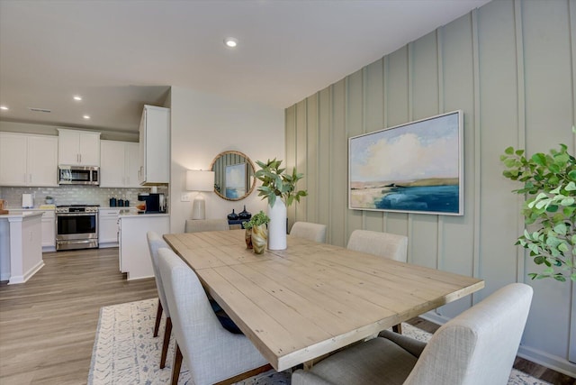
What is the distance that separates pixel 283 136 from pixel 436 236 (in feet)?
9.99

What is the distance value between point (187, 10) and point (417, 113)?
7.37ft

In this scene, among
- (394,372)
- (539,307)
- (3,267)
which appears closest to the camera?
(394,372)

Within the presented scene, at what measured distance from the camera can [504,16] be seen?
206 centimetres

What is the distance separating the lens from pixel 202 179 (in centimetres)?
384

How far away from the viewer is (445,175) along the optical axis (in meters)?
2.40

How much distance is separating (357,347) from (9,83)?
17.1ft

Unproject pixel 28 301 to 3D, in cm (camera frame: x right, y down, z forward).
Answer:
(-285, 120, 300)

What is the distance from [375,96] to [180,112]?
2.66m

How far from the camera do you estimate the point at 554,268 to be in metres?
1.82

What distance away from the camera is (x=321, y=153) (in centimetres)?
397

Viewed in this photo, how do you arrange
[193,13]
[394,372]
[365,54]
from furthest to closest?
[365,54] → [193,13] → [394,372]

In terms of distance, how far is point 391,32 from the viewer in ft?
8.39

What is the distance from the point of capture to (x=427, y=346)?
0.65 m

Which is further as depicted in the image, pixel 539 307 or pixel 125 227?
pixel 125 227

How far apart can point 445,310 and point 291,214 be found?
8.79 feet

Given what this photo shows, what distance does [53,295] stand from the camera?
3.19 m

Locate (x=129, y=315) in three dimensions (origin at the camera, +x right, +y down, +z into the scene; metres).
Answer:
(-1.55, 1.20, 2.68)

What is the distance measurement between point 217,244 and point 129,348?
1022 mm

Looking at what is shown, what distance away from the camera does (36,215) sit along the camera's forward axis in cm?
407

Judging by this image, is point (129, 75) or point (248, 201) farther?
point (248, 201)

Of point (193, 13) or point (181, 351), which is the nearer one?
point (181, 351)

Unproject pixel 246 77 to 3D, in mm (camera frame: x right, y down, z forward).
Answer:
(-543, -1483, 3547)
